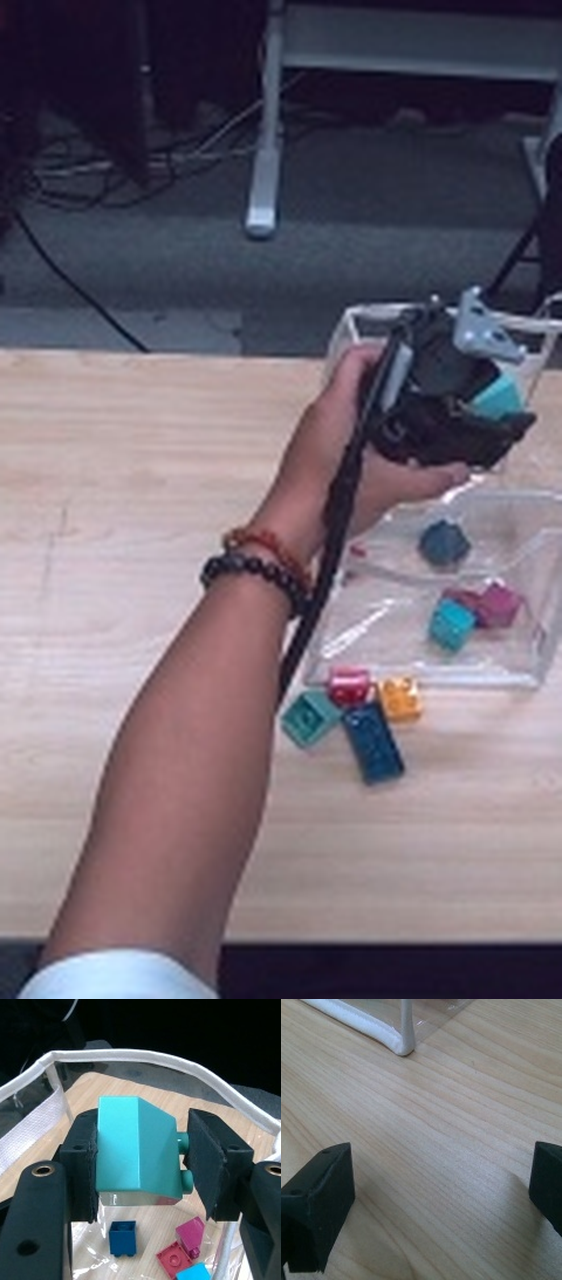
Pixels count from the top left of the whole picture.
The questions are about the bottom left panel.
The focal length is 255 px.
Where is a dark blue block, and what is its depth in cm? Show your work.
Position in the image: (123, 1238)
Endpoints: (121, 1220), (123, 1255)
Apparent size = sqrt((123 - 121)^2 + (1255 - 1220)^2) = 35 px
Physical size: about 4.0 cm
Depth = focal length * physical size / apparent size = 255 * 4.0 / 35 = 29.1 cm
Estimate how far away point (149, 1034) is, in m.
1.170
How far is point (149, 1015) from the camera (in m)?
1.103
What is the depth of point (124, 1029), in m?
1.264
